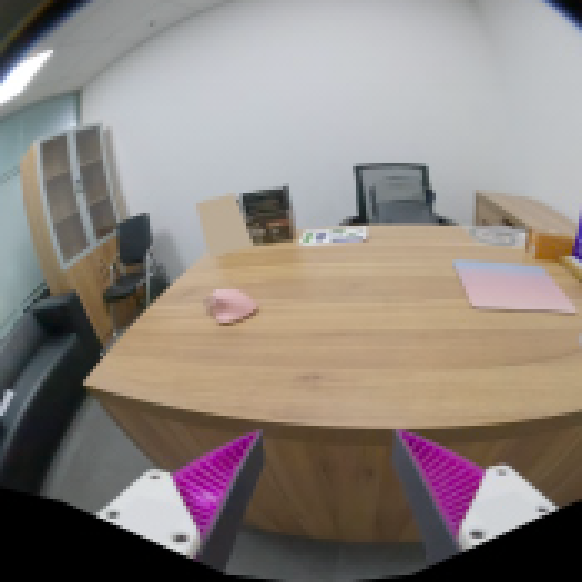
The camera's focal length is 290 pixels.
The depth of the point at 477,400 is twenty-eight centimetres.
The estimated depth of the point at 227,154 from the camera is two hundred one centimetres.
Behind the point at 291,450, at a greater camera distance, sits the point at 503,118, by one hundred centimetres.
Between the point at 477,400 and the point at 304,297, the distance is thirty-seven centimetres.
The 3D distance between the point at 164,128 and the point at 227,154 comes to sixty-seven centimetres.
The camera is separated from the point at 164,128 by one hundred ninety-seven centimetres.
The camera is separated from the point at 128,291 by one hundred ninety-seven centimetres.
From the viewpoint of this photo, the point at 304,297 is fifty-seven centimetres away.
